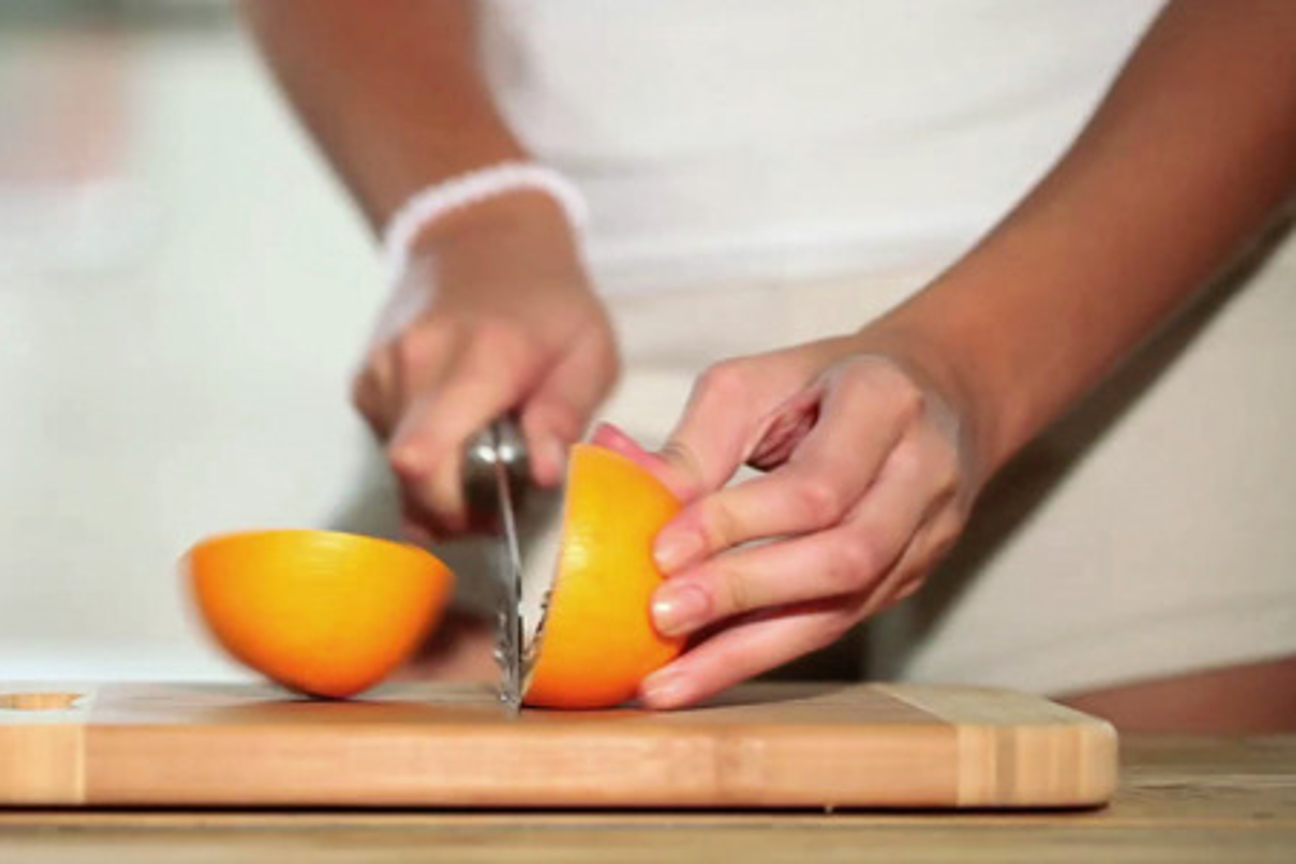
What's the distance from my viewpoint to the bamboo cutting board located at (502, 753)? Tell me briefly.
About 90.6 centimetres from the camera.
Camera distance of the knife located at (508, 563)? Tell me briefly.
About 100.7 centimetres from the camera.
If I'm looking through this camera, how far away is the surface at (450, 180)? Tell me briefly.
Roughly 116.8 centimetres from the viewpoint.
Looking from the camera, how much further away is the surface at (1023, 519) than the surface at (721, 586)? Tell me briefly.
Close to 24.6 centimetres.
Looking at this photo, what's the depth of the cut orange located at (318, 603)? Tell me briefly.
96.8 centimetres or so.
